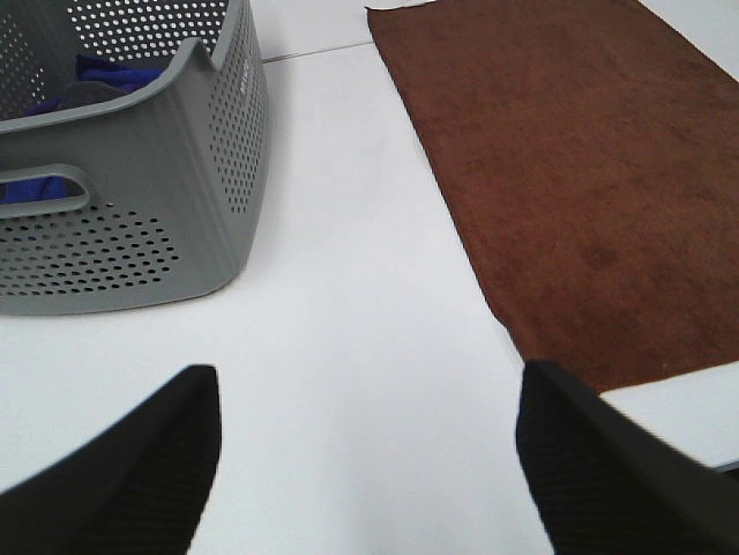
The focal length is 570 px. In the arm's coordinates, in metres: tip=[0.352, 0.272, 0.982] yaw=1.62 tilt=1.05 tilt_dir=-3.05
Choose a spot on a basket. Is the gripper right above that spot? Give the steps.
Basket: at (127, 175)
Where the gripper would land: below the picture
Error right in the picture ~ -0.153 m
Error up in the picture ~ 0.209 m
Picture right, in the arm's axes = (cos(yaw), sin(yaw)) = (cos(1.62), sin(1.62)) = (-0.049, 0.999)
Picture up, in the arm's axes = (-sin(yaw), cos(yaw)) = (-0.999, -0.049)
Move = error right * picture right + error up * picture up = -0.153 * (-0.049, 0.999) + 0.209 * (-0.999, -0.049) = (-0.201, -0.163) m
New position = tip + move = (0.352, 0.272) + (-0.201, -0.163) = (0.151, 0.109) m
Length of the move = sqrt((-0.201)**2 + (-0.163)**2) = 0.259 m
Lined up (within 0.02 m)? 0.259 >= 0.02, so no
